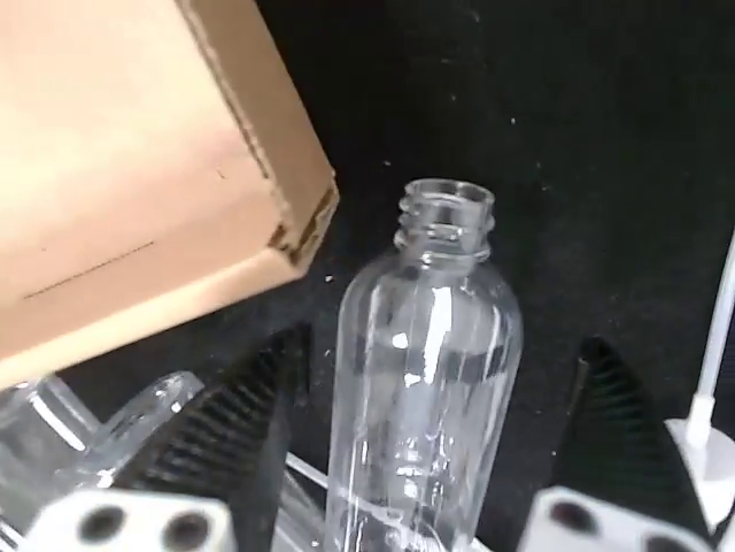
### What's the camera's distance to the surface at column 247, row 446?
94 millimetres

### Quick one: the surface at column 721, row 457 or the surface at column 254, row 237, which is farther out from the camera?
The surface at column 721, row 457

### What depth would a depth sensor at the camera report for the surface at column 210, row 518?
76 millimetres

### Guess how far the surface at column 637, row 270 is from the lens.
130 millimetres

### How far away does the surface at column 641, row 235 sit from the point where this was shot?
126 millimetres

### Calculate the distance from the surface at column 210, row 518 to the surface at column 654, row 167.
115 millimetres

### Measure the surface at column 254, row 237 to the surface at column 247, row 446, straight line.
37 millimetres

### From the camera, how far is the surface at column 654, row 167?
120 millimetres

